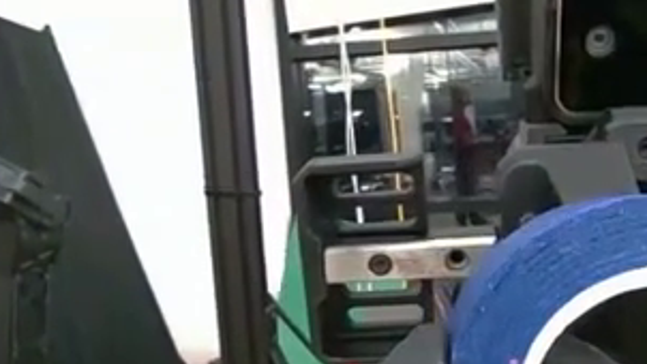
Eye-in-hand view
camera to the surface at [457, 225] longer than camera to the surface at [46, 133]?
no
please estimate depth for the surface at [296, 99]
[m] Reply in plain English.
Along the camera's viewing axis, the surface at [296, 99] is 3.8 m out.
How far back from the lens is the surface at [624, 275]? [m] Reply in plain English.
Looking through the camera, the surface at [624, 275] is about 0.1 m away.
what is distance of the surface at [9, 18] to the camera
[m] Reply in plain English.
Relative to the camera, the surface at [9, 18] sits at a depth of 3.0 m.
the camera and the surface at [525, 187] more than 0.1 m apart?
yes
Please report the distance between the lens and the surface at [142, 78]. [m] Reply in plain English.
The surface at [142, 78] is at a depth of 3.4 m.
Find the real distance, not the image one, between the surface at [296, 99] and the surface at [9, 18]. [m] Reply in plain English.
The distance of the surface at [296, 99] from the surface at [9, 18] is about 1.4 m.
